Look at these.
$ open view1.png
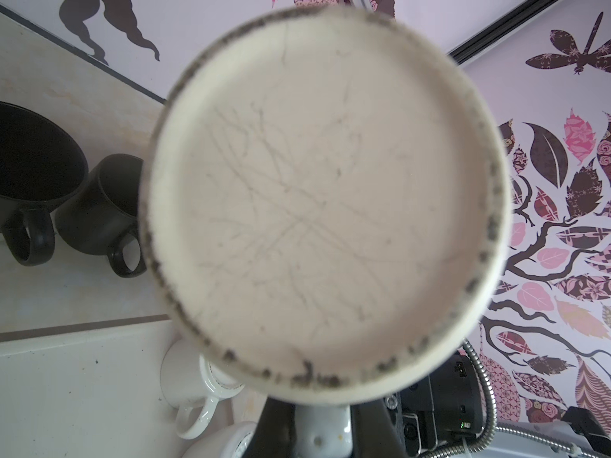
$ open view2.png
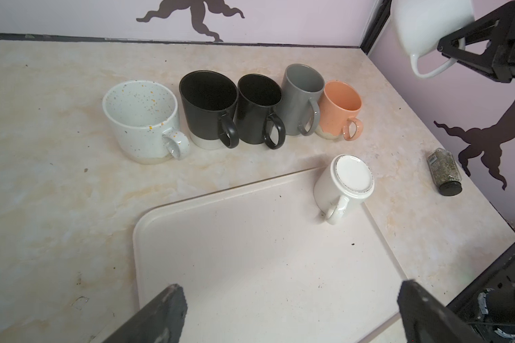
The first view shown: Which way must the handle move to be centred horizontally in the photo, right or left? Right.
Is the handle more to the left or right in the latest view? Right.
